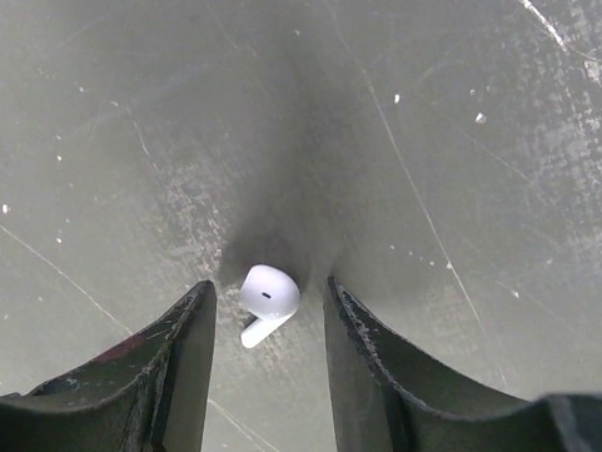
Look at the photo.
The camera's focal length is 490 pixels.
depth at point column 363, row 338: 99 millimetres
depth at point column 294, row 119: 132 millimetres
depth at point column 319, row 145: 133 millimetres
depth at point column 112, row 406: 60 millimetres
